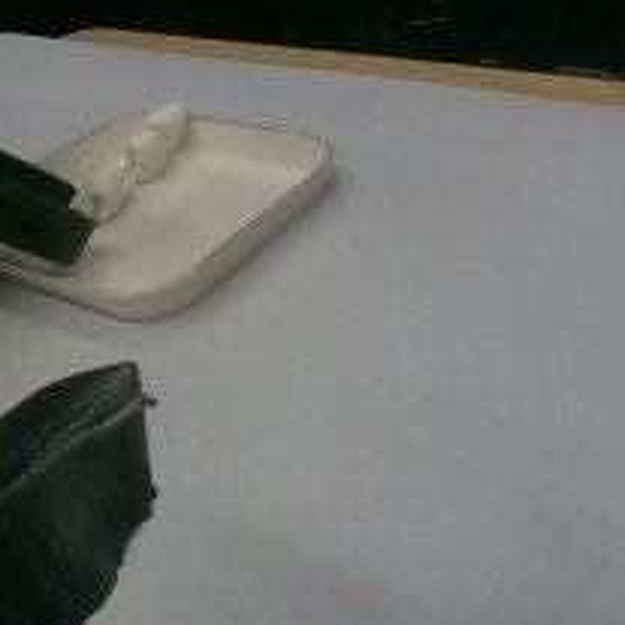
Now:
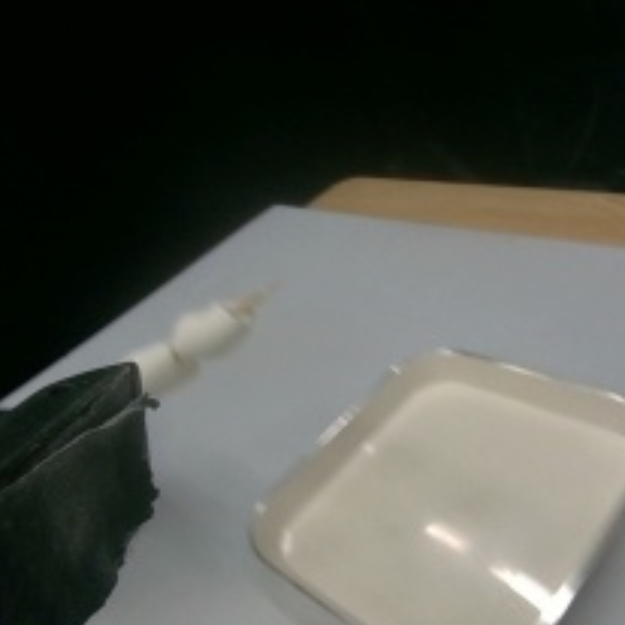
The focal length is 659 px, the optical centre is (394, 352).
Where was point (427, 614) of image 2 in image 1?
[115, 280]
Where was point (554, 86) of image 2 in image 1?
[322, 27]
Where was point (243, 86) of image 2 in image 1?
out of view
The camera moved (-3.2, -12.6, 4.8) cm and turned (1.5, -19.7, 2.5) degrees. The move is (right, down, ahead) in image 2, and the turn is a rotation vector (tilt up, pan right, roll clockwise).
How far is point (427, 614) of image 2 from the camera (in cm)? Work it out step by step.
In image 1: (115, 280)
Lens distortion: small
Without the rotation = (115, 280) rotated by (-1.5, 19.7, -2.5) degrees = (355, 309)
Disparity in y = 309 - 614 = -305 px
Pixels from centre = 309 - 352 = -43 px
Depth = (focal length * move down - pixels from centre * move ahead) / disparity = (659 * (-12.6) - (-43) * 4.8) / (-305) = (-8303.4 - (-206.4)) / (-305) = -8097 / (-305) = 26.5 cm
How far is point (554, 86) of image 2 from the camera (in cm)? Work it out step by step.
In image 1: (322, 27)
Lens distortion: small
Without the rotation = (322, 27) rotated by (-1.5, 19.7, -2.5) degrees = (537, 41)
Disparity in y = 41 - 86 = -45 px
Pixels from centre = 41 - 352 = -311 px
Depth = (focal length * move down - pixels from centre * move ahead) / disparity = (659 * (-12.6) - (-311) * 4.8) / (-45) = (-8303.4 - (-1492.8)) / (-45) = -6810.6 / (-45) = 151.3 cm
